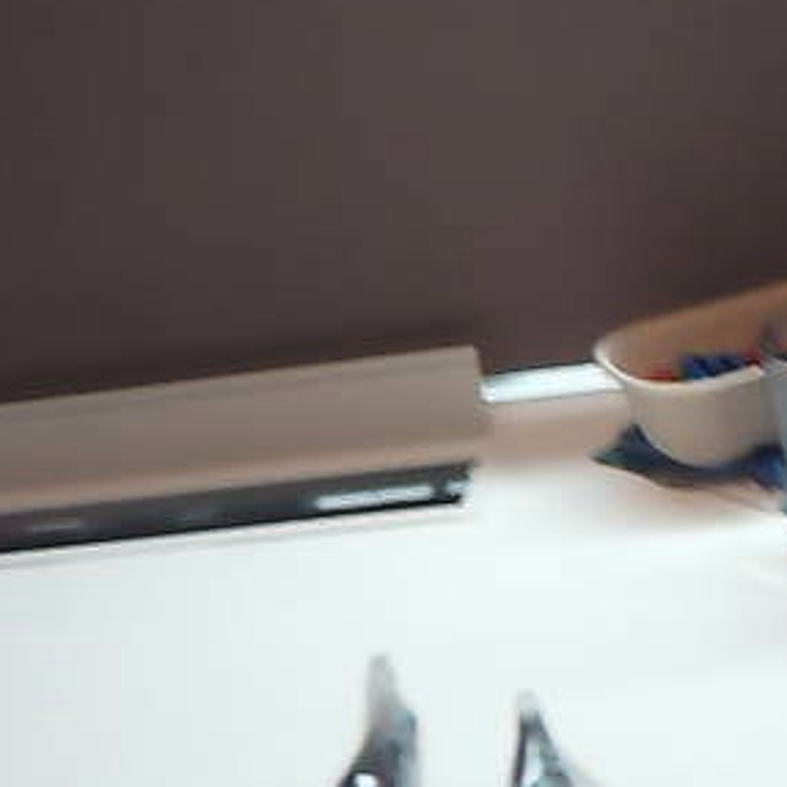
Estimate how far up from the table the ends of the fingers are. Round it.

I'd estimate 24 centimeters.

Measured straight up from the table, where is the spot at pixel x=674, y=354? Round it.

Its height is 4 centimeters.

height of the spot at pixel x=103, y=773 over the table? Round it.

It's 0 centimeters up.

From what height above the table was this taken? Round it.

The camera is at 30 centimeters.

